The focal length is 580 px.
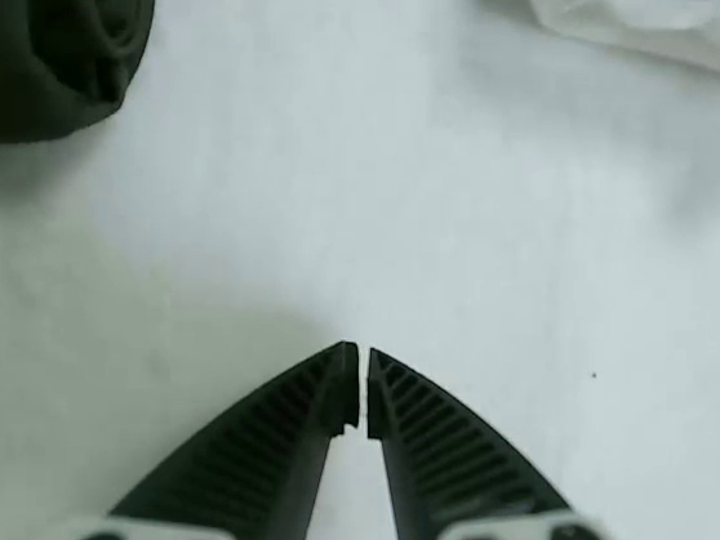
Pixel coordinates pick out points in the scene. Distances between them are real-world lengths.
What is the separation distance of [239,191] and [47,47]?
0.048m

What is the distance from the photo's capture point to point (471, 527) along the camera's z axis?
76 mm

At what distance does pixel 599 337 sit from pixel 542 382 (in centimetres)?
2.0

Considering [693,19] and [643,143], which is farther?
[643,143]

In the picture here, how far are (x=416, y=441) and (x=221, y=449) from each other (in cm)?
3.2

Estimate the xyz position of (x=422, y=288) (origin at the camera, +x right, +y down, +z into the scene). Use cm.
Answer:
(1.6, 0.5, 14.7)

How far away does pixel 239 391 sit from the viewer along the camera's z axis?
0.456 ft

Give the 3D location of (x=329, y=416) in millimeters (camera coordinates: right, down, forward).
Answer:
(-6, 29, 116)

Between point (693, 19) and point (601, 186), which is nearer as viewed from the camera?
point (693, 19)

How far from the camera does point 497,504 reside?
82 mm

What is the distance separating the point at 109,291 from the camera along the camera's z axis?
0.138 metres

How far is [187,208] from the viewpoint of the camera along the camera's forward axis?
14.2 centimetres

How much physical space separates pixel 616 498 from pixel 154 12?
0.550ft

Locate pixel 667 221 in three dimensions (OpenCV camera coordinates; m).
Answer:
(0.085, -0.014, 0.157)

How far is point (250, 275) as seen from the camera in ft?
0.467

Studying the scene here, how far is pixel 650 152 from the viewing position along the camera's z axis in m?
0.159

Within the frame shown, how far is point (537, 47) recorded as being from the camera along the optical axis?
15.8 centimetres

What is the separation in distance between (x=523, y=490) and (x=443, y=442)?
0.016m

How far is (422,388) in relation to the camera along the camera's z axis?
113 mm

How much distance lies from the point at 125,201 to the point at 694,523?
0.165 metres
